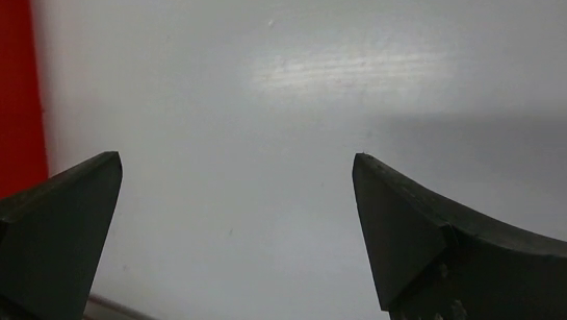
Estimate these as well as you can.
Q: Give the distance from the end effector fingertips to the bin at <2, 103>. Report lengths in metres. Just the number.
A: 0.400
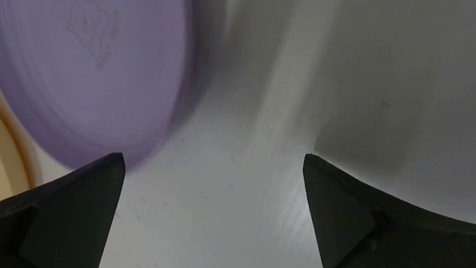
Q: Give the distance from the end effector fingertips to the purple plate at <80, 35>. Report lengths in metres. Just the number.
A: 0.144
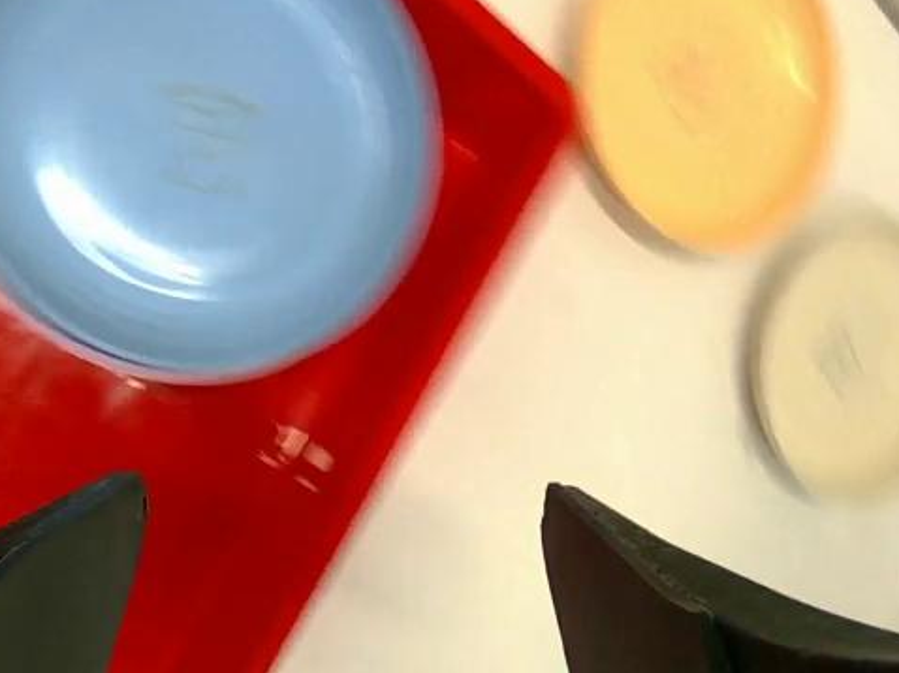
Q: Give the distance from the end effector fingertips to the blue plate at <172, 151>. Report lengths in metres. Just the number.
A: 0.223
